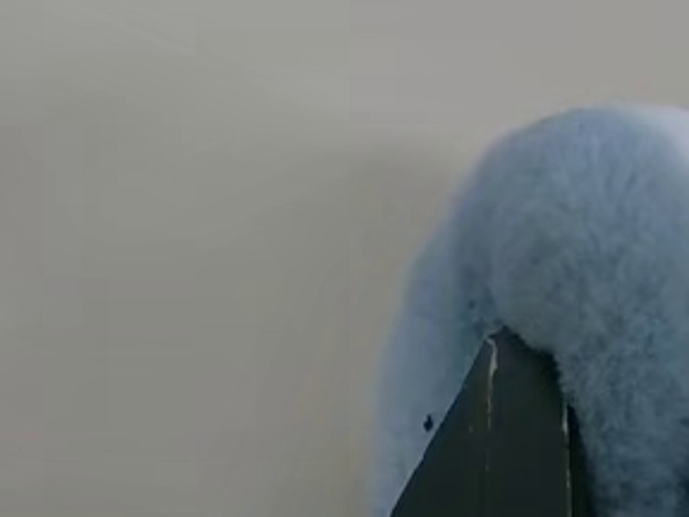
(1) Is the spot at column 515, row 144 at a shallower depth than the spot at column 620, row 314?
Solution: no
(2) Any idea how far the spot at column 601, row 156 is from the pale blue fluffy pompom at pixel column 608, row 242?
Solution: Estimated: 0.9 cm.
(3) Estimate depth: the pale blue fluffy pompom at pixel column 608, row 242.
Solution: About 7.6 cm from the camera.
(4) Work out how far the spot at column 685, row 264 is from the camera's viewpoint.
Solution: Maybe 7.4 cm.
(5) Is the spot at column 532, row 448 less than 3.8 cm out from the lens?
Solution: no
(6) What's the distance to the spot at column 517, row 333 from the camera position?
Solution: The spot at column 517, row 333 sits about 8.0 cm away.
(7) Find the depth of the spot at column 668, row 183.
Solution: The spot at column 668, row 183 sits about 7.9 cm away.
